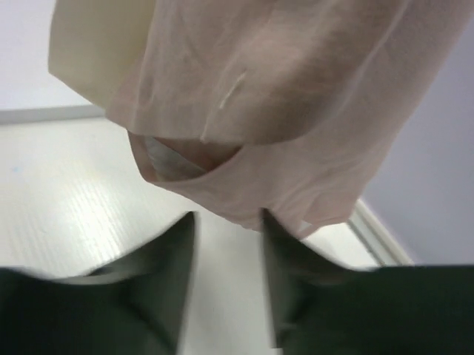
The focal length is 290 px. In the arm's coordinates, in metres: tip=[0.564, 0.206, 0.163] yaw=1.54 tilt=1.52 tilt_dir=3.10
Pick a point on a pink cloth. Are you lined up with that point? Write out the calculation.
Pink cloth: pixel (309, 84)
Going straight down, the gripper lands at: (194, 291)
Offset right in the picture ≈ 0.012 m
Offset up in the picture ≈ 0.011 m
Picture right, in the arm's axes = (cos(yaw), sin(yaw)) = (cos(1.54), sin(1.54)) = (0.031, 1.000)
Picture up, in the arm's axes = (-sin(yaw), cos(yaw)) = (-1.000, 0.031)
Move = offset right * picture right + offset up * picture up = 0.012 * (0.031, 1.000) + 0.011 * (-1.000, 0.031) = (-0.011, 0.012) m
Target = tip + move = (0.564, 0.206) + (-0.011, 0.012) = (0.553, 0.218) m
Distance to move = sqrt((-0.011)^2 + 0.012^2) = 0.016 m
Lined up (within 0.02 m)? 0.016 < 0.02, so yes
